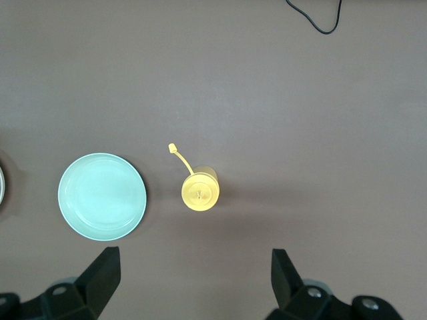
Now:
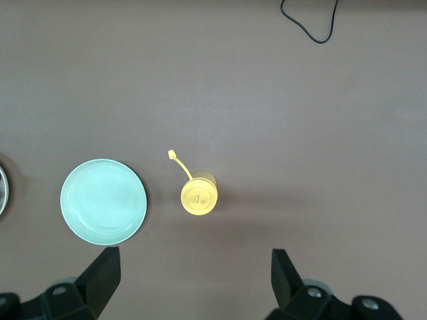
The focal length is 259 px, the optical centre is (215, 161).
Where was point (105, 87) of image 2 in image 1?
[103, 79]
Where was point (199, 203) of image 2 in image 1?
[200, 198]
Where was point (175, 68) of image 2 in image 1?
[175, 59]
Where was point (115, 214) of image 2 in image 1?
[114, 209]
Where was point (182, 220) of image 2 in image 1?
[183, 215]
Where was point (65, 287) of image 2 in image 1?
on the gripper
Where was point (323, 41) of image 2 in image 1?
[329, 32]
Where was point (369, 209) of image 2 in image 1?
[374, 204]
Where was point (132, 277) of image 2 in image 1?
[132, 273]
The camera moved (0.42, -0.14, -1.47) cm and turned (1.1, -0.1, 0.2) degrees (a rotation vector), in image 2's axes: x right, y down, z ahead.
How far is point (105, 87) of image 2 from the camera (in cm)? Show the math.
Same point in image 1: (103, 79)
Lens distortion: small
With the camera's turn undone = (103, 79) rotated by (-1.1, 0.1, -0.2) degrees = (104, 85)
Disparity in y = 85 - 87 = -2 px, too small to triangulate
Depth ≈ 59.2 cm
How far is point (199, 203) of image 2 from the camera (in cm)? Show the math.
Same point in image 1: (200, 198)
Lens distortion: small
With the camera's turn undone = (200, 198) rotated by (-1.1, 0.1, -0.2) degrees = (201, 203)
Disparity in x = 201 - 199 = 2 px, too small to triangulate
Depth ≈ 42.8 cm
